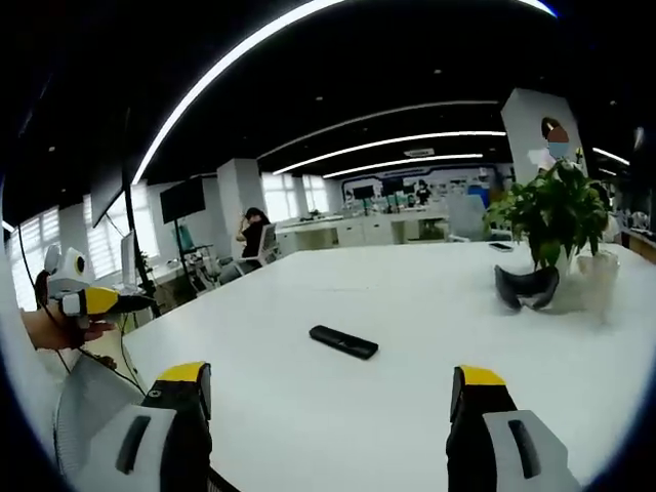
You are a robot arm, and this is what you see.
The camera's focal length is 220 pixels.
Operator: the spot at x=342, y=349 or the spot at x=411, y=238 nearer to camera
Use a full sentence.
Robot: Of the spot at x=342, y=349 and the spot at x=411, y=238, the lower depth value goes to the spot at x=342, y=349.
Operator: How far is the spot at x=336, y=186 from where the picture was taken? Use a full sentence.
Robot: The camera is separated from the spot at x=336, y=186 by 15.1 ft.
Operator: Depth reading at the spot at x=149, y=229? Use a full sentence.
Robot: Measured from the camera, the spot at x=149, y=229 is 9.0 ft away.
